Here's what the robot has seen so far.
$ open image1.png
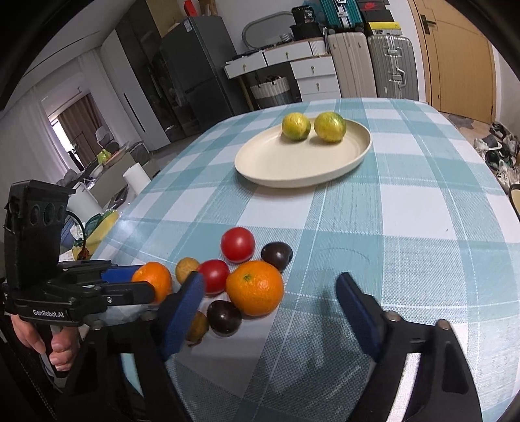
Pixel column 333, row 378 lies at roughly 9.8cm from the camera.
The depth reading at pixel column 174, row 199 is 32.7cm.
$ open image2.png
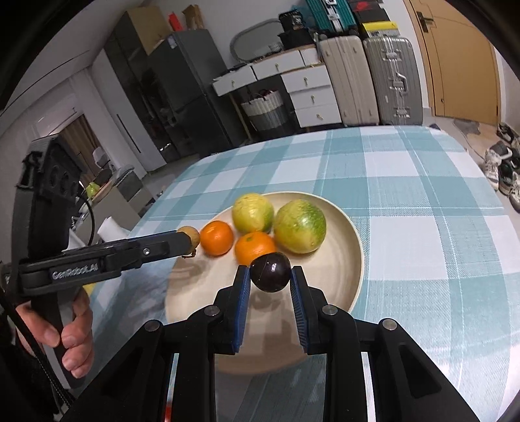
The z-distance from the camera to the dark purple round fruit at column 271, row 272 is 11.9cm.
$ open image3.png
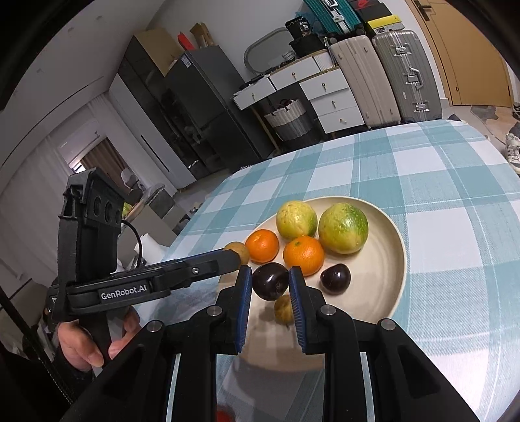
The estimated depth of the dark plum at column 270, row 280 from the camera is 12.6cm.
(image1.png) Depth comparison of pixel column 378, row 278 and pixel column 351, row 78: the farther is pixel column 351, row 78.
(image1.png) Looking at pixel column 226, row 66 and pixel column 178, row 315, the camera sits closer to pixel column 178, row 315.
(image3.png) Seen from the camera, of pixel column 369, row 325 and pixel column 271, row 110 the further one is pixel column 271, row 110.
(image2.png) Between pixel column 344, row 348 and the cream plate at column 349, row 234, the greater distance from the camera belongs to the cream plate at column 349, row 234.
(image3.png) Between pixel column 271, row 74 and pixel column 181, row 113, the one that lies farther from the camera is pixel column 181, row 113.
